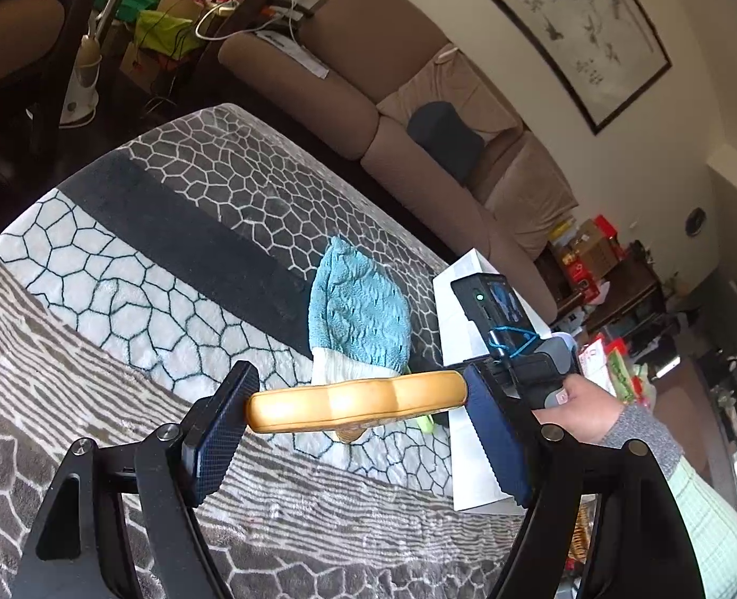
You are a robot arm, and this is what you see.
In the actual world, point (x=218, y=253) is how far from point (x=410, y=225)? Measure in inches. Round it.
36 inches
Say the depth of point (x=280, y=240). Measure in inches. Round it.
15 inches
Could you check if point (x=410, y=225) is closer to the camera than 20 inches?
No
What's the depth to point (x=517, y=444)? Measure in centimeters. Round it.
8 centimeters
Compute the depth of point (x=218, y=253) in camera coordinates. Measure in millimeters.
292 millimeters
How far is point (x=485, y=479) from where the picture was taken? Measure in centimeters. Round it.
30 centimeters
